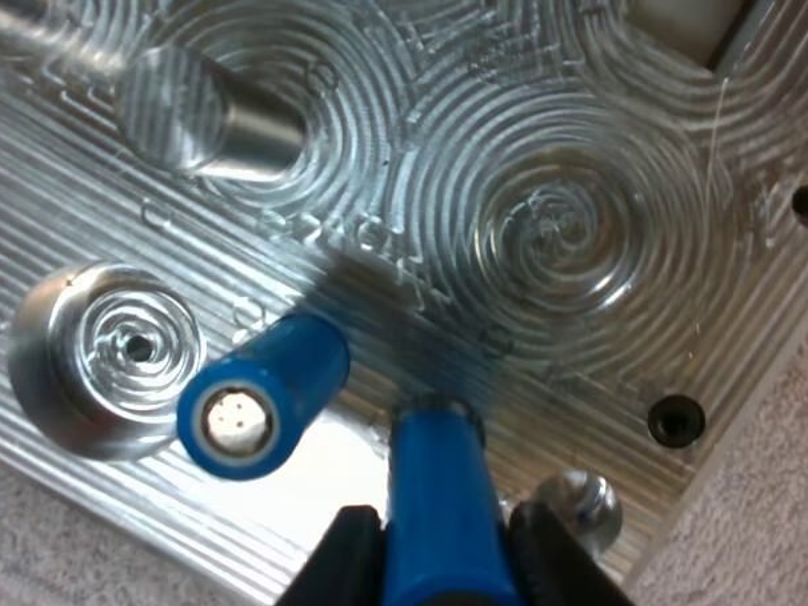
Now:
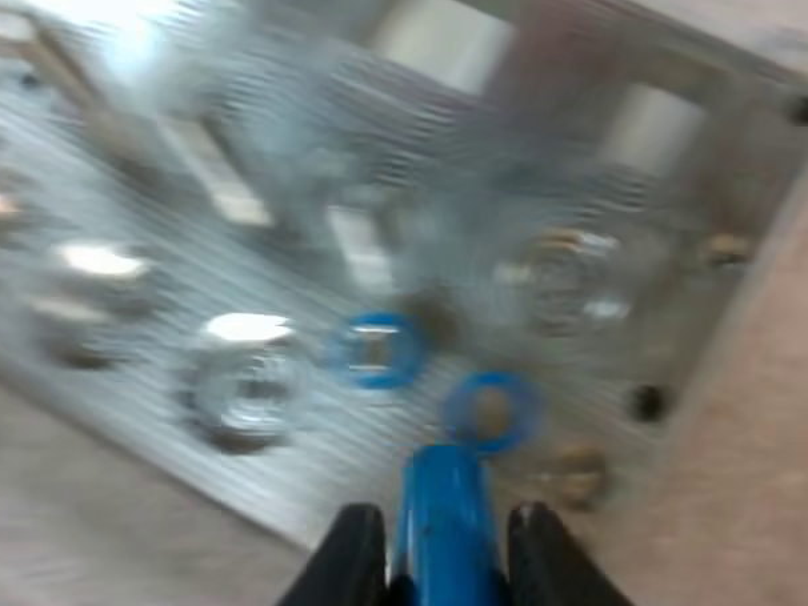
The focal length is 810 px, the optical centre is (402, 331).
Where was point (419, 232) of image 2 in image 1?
[350, 146]
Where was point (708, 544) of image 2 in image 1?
[724, 515]
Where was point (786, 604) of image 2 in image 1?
out of view
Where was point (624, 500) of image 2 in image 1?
[622, 542]
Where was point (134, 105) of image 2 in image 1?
out of view
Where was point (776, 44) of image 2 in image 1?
out of view
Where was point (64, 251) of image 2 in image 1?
out of view
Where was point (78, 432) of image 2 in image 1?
out of view
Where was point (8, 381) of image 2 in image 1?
out of view
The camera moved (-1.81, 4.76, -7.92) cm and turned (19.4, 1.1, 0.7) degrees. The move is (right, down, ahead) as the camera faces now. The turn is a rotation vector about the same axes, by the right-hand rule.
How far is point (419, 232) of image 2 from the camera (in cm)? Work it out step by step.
Match in image 1: (350, 146)
Lens distortion: small
Without the rotation = (350, 146) rotated by (-19.4, -1.1, -0.7) degrees = (335, 424)
Disparity in y = 424 - 232 = 192 px
Pixels from centre = 424 - 331 = 93 px
Depth = (focal length * move down - pixels from centre * move ahead) / disparity = (810 * 4.76 - 93 * (-7.92)) / 192 = (3855.6 - (-736.56)) / 192 = 4592.16 / 192 = 23.9 cm
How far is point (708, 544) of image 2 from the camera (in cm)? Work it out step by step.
Match in image 1: (724, 515)
Lens distortion: small
Without the rotation = (724, 515) rotated by (-19.4, -1.1, -0.7) degrees = (757, 833)
Disparity in y = 833 - 544 = 289 px
Pixels from centre = 833 - 331 = 502 px
Depth = (focal length * move down - pixels from centre * move ahead) / disparity = (810 * 4.76 - 502 * (-7.92)) / 289 = (3855.6 - (-3975.84)) / 289 = 7831.44 / 289 = 27.1 cm
